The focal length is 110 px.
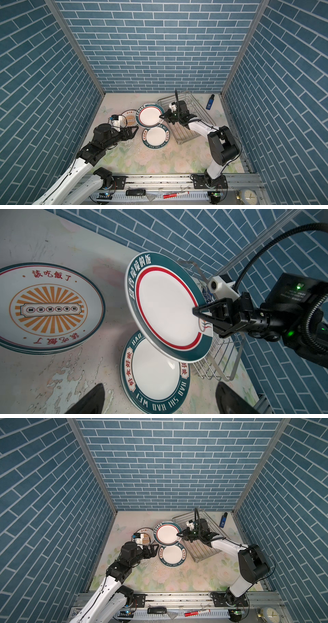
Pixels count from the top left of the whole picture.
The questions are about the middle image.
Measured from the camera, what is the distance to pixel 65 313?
0.236 m

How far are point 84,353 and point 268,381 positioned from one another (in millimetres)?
881

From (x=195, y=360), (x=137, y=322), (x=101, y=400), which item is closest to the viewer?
(x=101, y=400)

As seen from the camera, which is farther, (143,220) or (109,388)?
(143,220)

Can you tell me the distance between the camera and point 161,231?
0.507m

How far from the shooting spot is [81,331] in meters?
0.235

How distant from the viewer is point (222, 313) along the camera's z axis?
245 mm

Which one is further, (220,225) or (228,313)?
(220,225)

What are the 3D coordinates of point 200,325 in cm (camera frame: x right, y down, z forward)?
(8.6, 0.9, 24.2)

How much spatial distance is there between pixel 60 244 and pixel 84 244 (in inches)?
2.73

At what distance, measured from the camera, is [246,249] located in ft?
2.282

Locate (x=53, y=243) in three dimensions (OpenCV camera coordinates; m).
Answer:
(-0.293, -0.202, 0.318)

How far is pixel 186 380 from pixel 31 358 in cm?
34.4

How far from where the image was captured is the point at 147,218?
455 millimetres

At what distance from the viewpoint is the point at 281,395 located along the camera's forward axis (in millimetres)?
586

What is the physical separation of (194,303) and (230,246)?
64.2 centimetres

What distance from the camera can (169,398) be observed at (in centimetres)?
28.8
